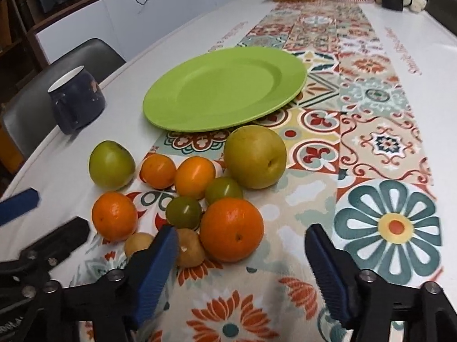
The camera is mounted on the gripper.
If the goal is to get the dark blue mug farther from the photo's vertical midline, should I tap its right or left side? -> right
To set a block down between the dark blue mug and the yellow-green pear in the image, which side of the dark blue mug should it go on, right or left? -> right
